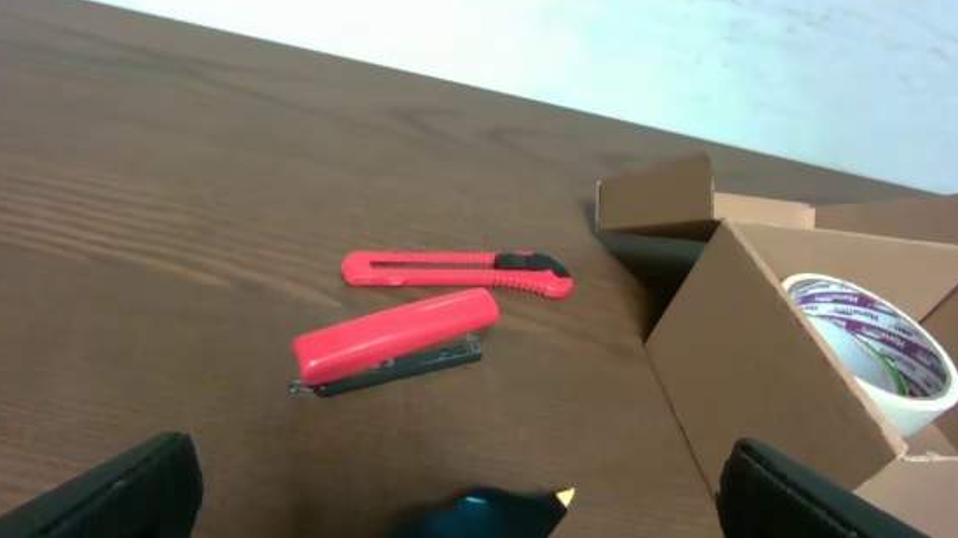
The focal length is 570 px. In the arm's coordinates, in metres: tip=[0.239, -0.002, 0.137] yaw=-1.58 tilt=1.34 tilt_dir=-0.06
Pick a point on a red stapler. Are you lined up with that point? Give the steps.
Red stapler: at (370, 352)
Spot straight below the gripper: below the picture
Gap right in the picture ≈ -0.015 m
Gap up in the picture ≈ 0.127 m
Picture right, in the arm's axes = (cos(yaw), sin(yaw)) = (cos(-1.58), sin(-1.58)) = (-0.009, -1.000)
Picture up, in the arm's axes = (-sin(yaw), cos(yaw)) = (1.000, -0.009)
Move = gap right × picture right + gap up × picture up = -0.015 × (-0.009, -1.000) + 0.127 × (1.000, -0.009) = (0.127, 0.014) m
New position = tip + move = (0.239, -0.002) + (0.127, 0.014) = (0.366, 0.012) m
Length of the move = √(0.127² + 0.014²) = 0.128 m
Lined up (within 0.02 m)? 0.128 ≥ 0.02, so no
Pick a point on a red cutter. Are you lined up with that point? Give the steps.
Red cutter: at (525, 272)
Spot straight below the gripper: below the picture
Gap right in the picture ≈ 0.073 m
Gap up in the picture ≈ 0.225 m
Picture right, in the arm's axes = (cos(yaw), sin(yaw)) = (cos(-1.58), sin(-1.58)) = (-0.009, -1.000)
Picture up, in the arm's axes = (-sin(yaw), cos(yaw)) = (1.000, -0.009)
Move = gap right × picture right + gap up × picture up = 0.073 × (-0.009, -1.000) + 0.225 × (1.000, -0.009) = (0.224, -0.075) m
New position = tip + move = (0.239, -0.002) + (0.224, -0.075) = (0.463, -0.077) m
Length of the move = √(0.224² + (-0.075)²) = 0.236 m
Lined up (within 0.02 m)? 0.236 ≥ 0.02, so no
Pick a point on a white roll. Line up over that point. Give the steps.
White roll: at (899, 364)
Spot straight below the gripper: below the picture
Gap right in the picture ≈ 0.258 m
Gap up in the picture ≈ 0.144 m
Picture right, in the arm's axes = (cos(yaw), sin(yaw)) = (cos(-1.58), sin(-1.58)) = (-0.009, -1.000)
Picture up, in the arm's axes = (-sin(yaw), cos(yaw)) = (1.000, -0.009)
Move = gap right × picture right + gap up × picture up = 0.258 × (-0.009, -1.000) + 0.144 × (1.000, -0.009) = (0.142, -0.259) m
New position = tip + move = (0.239, -0.002) + (0.142, -0.259) = (0.381, -0.261) m
Length of the move = √(0.142² + (-0.259)²) = 0.295 m
Lined up before moving (within 0.02 m)? 0.295 ≥ 0.02, so no
